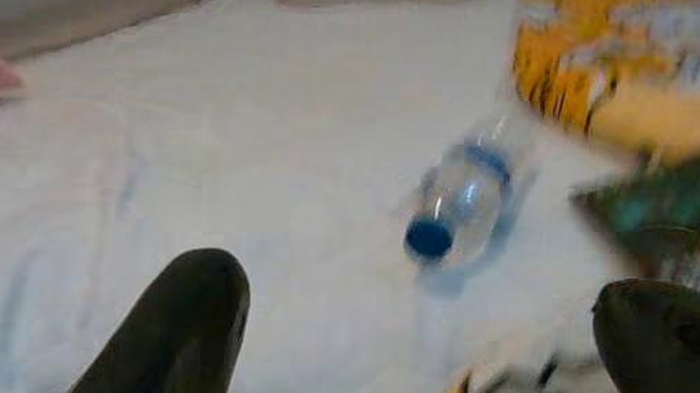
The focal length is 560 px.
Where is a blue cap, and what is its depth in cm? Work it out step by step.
Location: (429, 236)
Opposite edges: (408, 228), (449, 249)
Apparent size = √((449 − 408)² + (249 − 228)²) = 46 px
Actual size ≈ 3.0 cm
Distance from the camera = focal length × actual size ÷ apparent size = 560 × 3.0 ÷ 46 = 36.5 cm
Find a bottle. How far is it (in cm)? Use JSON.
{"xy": [472, 195], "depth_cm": 40.0}
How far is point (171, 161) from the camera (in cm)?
58.8
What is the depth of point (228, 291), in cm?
9.2
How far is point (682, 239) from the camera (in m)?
0.363
